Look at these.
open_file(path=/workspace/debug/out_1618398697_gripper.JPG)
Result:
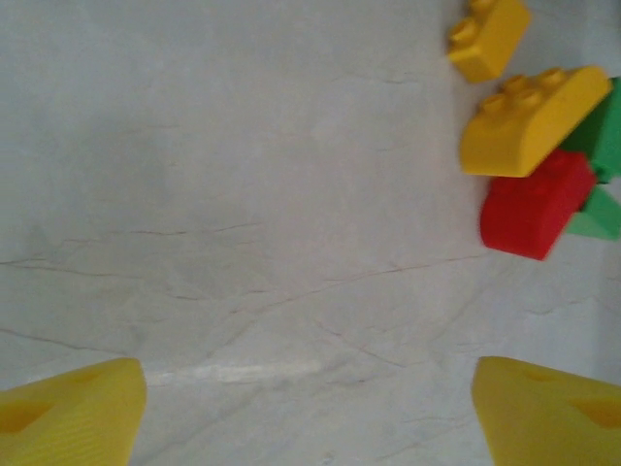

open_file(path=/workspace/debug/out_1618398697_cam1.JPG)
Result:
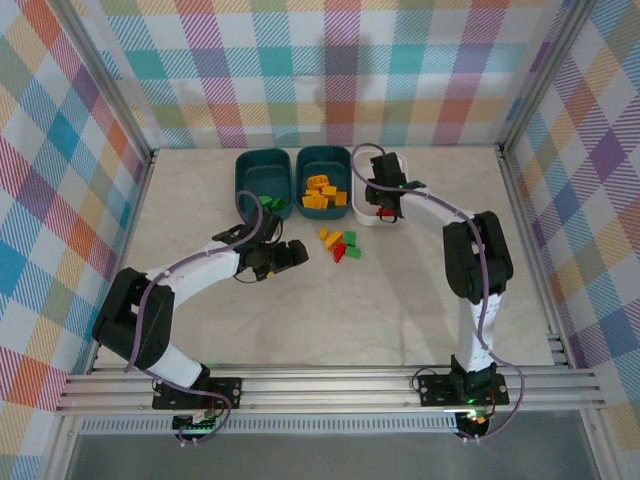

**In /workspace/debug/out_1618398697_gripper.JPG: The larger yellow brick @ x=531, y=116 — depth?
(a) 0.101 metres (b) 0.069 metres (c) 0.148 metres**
c

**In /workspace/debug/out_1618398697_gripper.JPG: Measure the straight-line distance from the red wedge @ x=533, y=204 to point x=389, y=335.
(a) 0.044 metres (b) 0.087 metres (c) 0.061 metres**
b

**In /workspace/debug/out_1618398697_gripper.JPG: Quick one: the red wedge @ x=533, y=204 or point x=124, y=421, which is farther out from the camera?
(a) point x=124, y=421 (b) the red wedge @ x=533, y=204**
b

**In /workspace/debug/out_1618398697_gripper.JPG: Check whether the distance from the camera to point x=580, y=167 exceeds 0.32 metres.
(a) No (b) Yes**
a

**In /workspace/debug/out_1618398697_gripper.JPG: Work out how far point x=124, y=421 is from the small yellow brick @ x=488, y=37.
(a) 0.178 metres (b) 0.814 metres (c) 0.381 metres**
a

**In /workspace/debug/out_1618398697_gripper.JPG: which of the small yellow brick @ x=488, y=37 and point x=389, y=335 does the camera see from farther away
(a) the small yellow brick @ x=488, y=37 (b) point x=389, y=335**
b

